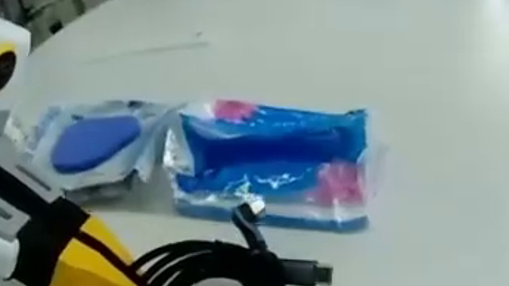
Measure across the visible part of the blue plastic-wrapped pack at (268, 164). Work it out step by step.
True size ≈ 13.3 cm
Endpoints: (164, 157), (367, 171)
Apparent size = √((367 - 164)² + (171 - 157)²) = 203 px
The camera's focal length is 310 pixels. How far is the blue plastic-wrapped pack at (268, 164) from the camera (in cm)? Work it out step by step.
Depth = focal length · true size / apparent size = 310 · 13.3 / 203 = 20.3 cm
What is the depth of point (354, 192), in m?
0.183
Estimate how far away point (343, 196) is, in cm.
18.2
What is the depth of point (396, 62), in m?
0.306
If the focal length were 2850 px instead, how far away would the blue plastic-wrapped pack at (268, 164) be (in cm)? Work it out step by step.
Depth = focal length · true size / apparent size = 2850 · 13.3 / 203 = 186.7 cm
